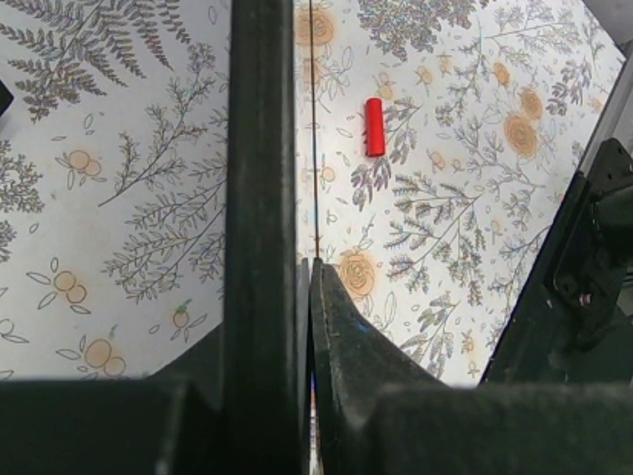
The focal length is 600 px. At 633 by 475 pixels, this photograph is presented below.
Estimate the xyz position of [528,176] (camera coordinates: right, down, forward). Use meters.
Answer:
(0.172, -0.049, 0.488)

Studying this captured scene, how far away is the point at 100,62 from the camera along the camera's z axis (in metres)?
0.312

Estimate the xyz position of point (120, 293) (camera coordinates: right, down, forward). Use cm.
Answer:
(-9.4, 2.7, 29.0)

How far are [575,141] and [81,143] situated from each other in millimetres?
429

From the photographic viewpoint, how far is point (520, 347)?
0.433 meters

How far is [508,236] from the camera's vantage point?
0.455m

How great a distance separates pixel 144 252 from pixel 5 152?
8.0 cm

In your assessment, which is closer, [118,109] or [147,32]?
[118,109]

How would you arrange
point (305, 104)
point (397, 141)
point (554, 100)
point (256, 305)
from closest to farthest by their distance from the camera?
point (256, 305)
point (305, 104)
point (397, 141)
point (554, 100)

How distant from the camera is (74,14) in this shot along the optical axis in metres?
0.310

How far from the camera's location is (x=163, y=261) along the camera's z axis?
0.305m

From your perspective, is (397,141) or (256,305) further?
(397,141)

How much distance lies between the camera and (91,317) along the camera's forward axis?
28.0 centimetres

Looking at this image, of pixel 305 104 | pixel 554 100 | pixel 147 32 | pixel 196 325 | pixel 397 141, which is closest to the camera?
pixel 196 325

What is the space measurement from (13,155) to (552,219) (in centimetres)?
39.7

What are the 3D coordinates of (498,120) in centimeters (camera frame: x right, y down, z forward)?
(14.9, -9.6, 48.6)

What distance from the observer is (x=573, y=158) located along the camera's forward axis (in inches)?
20.94

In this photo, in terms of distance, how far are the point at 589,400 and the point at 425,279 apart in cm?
37.0

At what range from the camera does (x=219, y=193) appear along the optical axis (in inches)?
13.05

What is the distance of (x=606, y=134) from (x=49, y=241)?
510 mm

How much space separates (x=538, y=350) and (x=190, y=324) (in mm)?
266

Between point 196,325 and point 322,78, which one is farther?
point 322,78

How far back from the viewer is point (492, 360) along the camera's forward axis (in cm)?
41.4
